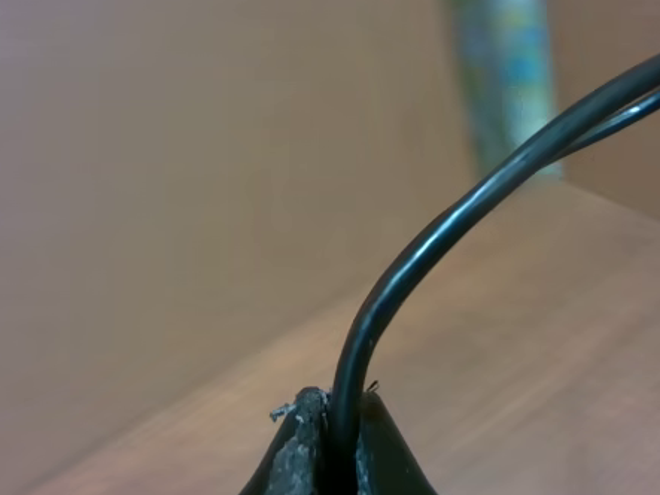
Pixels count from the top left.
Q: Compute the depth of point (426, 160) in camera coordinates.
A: about 39.7 cm
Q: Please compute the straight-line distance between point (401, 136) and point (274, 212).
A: about 11.6 cm
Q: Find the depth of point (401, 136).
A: about 37.6 cm
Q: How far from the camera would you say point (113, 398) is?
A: about 36.2 cm
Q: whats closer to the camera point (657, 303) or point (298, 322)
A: point (657, 303)
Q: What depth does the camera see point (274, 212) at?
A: about 35.7 cm
